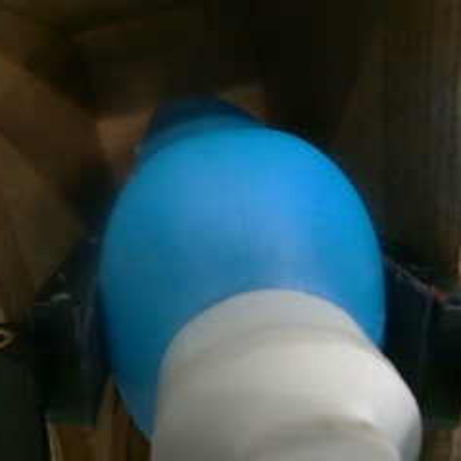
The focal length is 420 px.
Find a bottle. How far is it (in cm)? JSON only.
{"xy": [256, 377], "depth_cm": 5.1}
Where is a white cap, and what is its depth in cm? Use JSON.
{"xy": [281, 388], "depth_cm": 5.0}
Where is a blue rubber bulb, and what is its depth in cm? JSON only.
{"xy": [239, 218], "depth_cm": 7.3}
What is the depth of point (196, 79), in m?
0.238
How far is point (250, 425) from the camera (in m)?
0.048
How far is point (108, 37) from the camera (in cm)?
22.6
